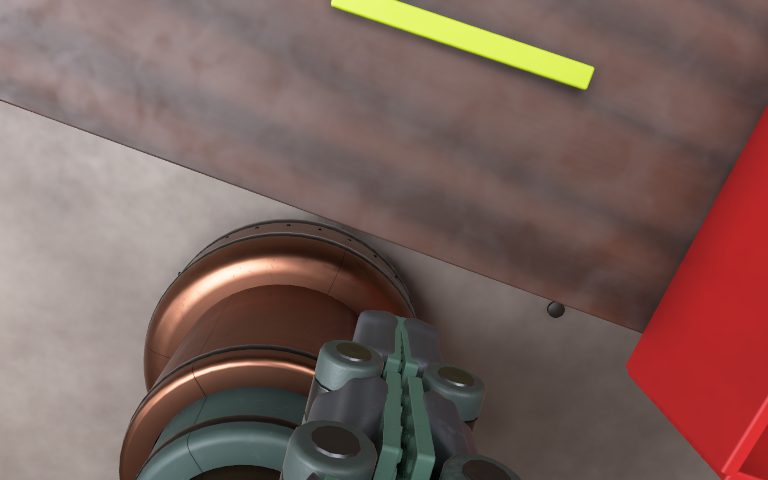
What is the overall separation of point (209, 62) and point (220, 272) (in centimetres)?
65.6

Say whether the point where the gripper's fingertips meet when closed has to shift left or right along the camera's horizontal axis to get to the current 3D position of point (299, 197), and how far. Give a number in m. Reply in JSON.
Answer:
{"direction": "left", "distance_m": 0.062}

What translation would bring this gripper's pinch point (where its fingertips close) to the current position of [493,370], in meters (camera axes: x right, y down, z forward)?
(0.238, 0.247, 1.129)

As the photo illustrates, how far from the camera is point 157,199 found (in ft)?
3.798

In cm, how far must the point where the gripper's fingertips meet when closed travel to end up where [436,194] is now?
26.9

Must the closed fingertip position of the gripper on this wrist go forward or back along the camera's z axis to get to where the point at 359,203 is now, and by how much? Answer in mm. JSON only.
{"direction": "forward", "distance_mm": 256}

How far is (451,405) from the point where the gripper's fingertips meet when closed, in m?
0.034

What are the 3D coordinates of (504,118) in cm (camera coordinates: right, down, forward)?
(8.4, -8.4, 41.0)

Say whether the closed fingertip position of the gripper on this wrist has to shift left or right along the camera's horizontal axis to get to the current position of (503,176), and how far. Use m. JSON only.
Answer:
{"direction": "right", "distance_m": 0.083}

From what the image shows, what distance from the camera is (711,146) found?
0.422 m

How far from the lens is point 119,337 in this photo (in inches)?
48.59

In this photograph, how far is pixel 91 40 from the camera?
15.12 inches

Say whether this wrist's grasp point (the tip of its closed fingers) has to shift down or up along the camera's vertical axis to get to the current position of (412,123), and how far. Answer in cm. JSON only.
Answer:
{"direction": "up", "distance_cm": 11.9}

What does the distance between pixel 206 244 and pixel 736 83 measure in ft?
3.247

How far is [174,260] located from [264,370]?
1.741 feet

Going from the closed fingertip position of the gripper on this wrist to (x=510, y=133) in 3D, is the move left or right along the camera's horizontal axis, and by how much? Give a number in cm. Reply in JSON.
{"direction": "right", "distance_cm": 8.6}

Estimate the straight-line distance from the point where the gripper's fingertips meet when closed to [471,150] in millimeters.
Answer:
275

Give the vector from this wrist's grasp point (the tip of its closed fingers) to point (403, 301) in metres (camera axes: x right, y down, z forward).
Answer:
(0.033, 0.073, 0.908)

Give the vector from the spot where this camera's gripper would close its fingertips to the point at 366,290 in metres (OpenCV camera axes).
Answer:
(-0.032, 0.049, 0.858)

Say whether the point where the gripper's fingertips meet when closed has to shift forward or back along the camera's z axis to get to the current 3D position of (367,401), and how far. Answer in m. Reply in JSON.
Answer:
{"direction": "back", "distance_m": 0.041}
